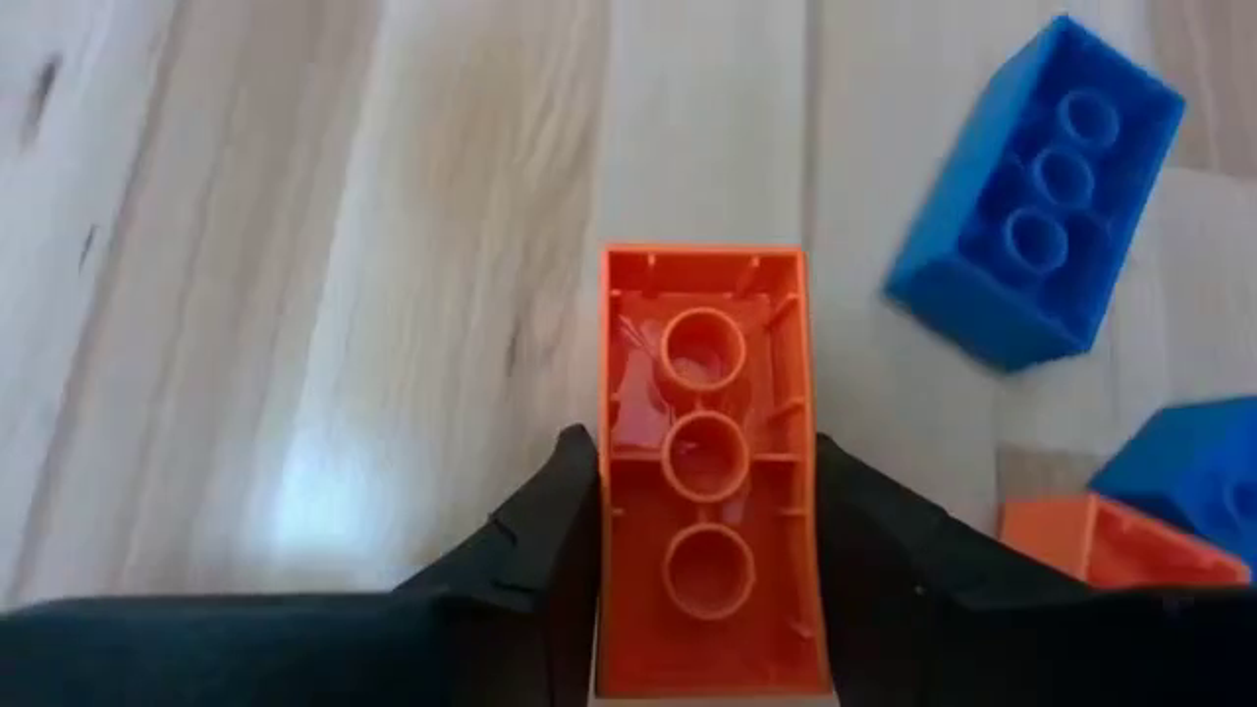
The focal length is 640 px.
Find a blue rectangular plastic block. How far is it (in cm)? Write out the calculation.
Pixel: (1006, 271)
Edges: (968, 351), (1120, 56)
Size in pixels = √((1120 - 968)² + (351 - 56)²) = 332 px
Actual size ≈ 6.1 cm
Depth = focal length · actual size / size in pixels = 640 · 6.1 / 332 = 11.8 cm
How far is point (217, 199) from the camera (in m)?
0.101
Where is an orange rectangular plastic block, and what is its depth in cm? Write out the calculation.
Pixel: (713, 621)
Edges: (601, 471), (812, 471)
Size in pixels = 812 - 601 = 211 px
Actual size ≈ 3.0 cm
Depth = focal length · actual size / size in pixels = 640 · 3.0 / 211 = 9.1 cm
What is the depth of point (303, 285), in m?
0.101
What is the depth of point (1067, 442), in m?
0.127
